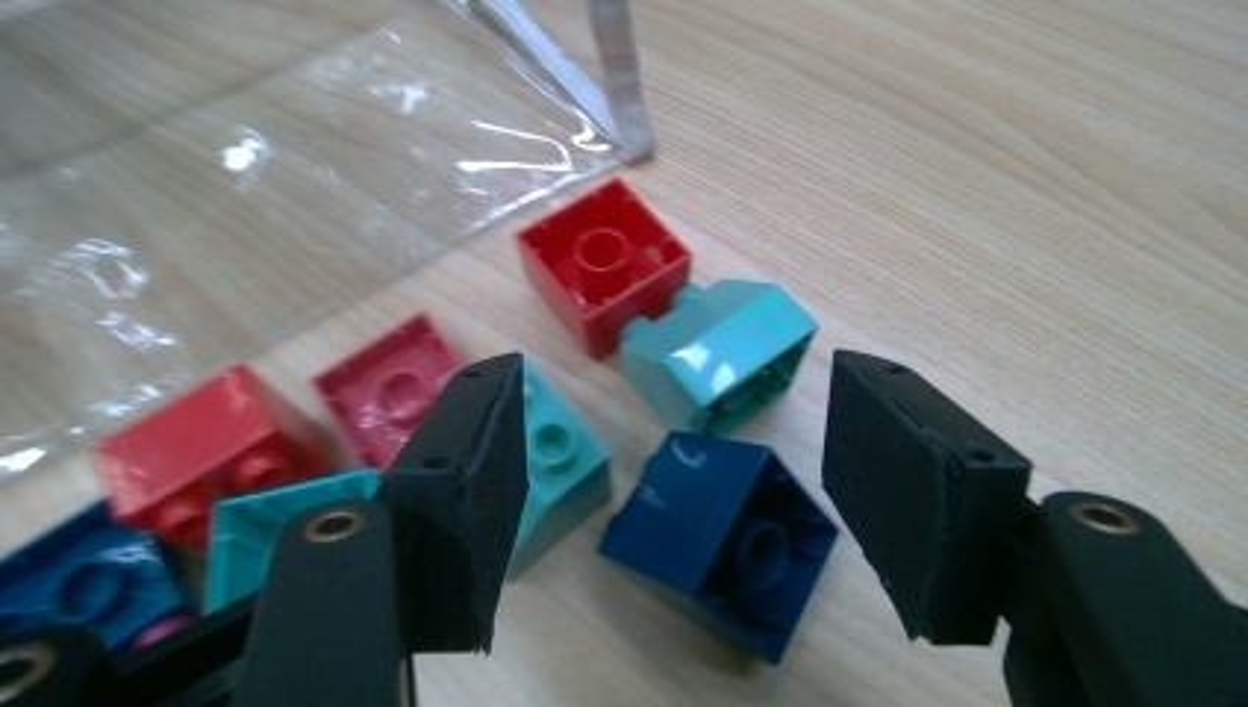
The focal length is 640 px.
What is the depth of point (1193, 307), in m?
0.167
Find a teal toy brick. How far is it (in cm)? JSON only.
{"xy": [707, 357], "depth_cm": 13.4}
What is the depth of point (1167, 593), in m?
0.054
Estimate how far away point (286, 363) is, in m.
0.167
